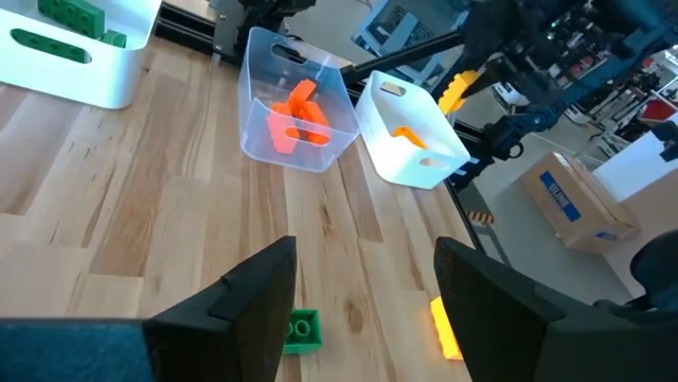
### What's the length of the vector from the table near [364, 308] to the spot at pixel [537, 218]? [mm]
2796 mm

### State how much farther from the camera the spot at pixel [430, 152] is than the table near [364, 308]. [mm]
Looks like 131 mm.

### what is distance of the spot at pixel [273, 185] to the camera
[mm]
Somewhere near 415 mm.

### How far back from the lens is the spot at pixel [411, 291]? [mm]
Its depth is about 412 mm.

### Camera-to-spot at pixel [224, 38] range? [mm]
I'd estimate 531 mm.

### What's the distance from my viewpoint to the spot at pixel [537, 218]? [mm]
Roughly 2702 mm from the viewpoint.

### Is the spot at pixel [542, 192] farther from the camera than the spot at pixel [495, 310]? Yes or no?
Yes

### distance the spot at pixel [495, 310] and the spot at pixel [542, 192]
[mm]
Approximately 3285 mm.

